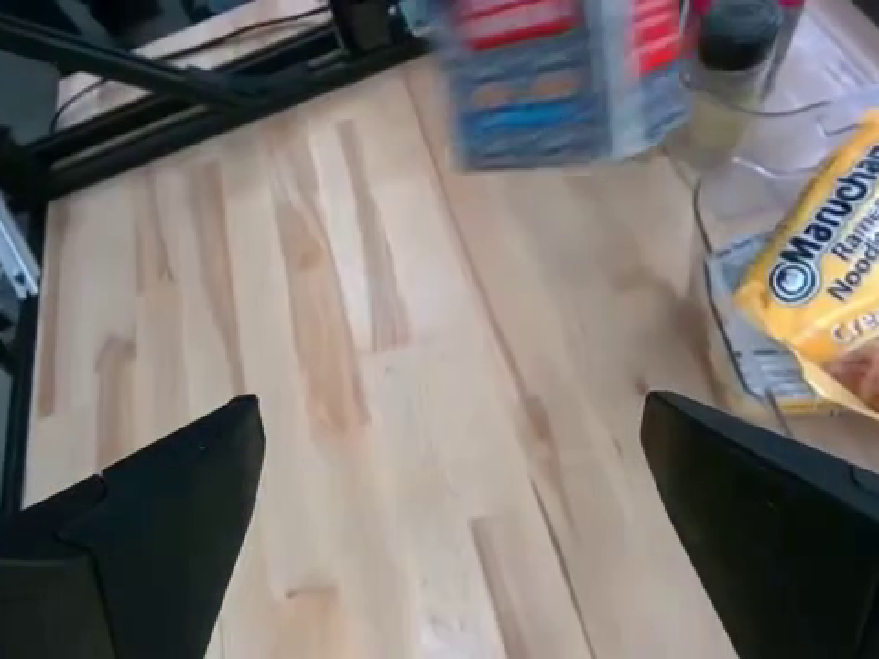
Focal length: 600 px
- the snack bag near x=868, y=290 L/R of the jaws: right
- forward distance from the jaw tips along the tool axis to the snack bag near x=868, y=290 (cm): 16.1
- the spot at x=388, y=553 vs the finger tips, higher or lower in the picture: lower
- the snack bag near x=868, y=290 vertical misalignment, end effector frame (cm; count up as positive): -2.3
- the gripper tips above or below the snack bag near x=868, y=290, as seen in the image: below
